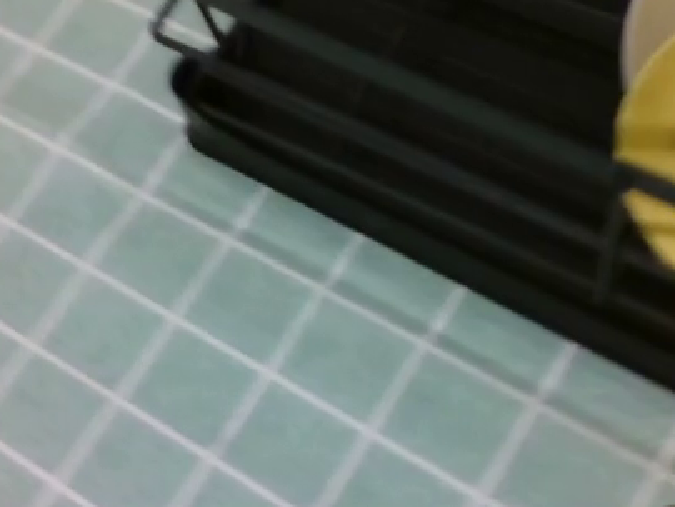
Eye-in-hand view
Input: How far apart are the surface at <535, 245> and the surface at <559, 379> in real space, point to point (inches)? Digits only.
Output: 2.1
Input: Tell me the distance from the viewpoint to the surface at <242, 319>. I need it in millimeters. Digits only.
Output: 429
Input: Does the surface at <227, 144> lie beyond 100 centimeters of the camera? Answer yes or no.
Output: No
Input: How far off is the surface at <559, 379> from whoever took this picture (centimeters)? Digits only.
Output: 39.5
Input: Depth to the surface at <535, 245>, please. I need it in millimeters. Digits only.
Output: 406
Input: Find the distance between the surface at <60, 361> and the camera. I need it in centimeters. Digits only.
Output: 43.7
